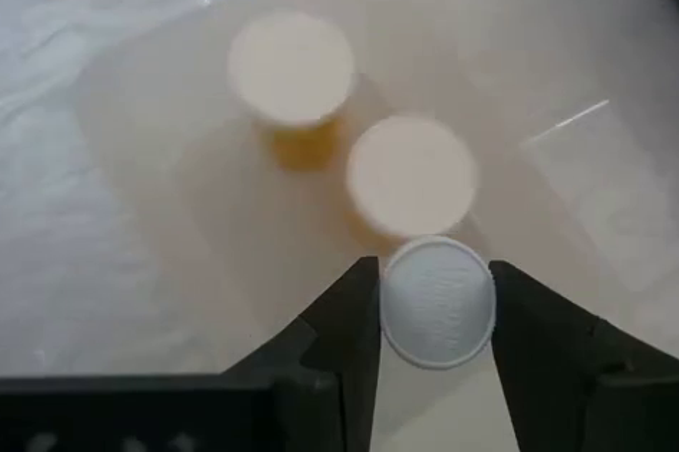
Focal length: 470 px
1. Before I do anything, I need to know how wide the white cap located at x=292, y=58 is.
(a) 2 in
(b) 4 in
a
